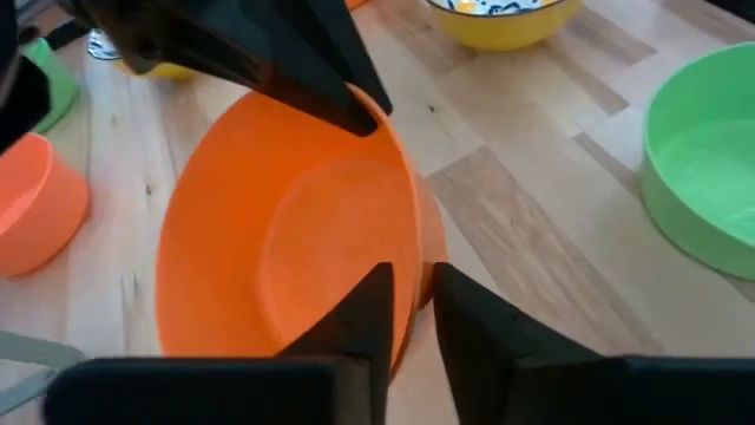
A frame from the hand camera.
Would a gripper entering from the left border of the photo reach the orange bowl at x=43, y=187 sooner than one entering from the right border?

Yes

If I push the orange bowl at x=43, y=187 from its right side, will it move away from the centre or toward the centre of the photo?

Away from the centre

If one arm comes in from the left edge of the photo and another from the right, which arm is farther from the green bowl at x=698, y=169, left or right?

Left

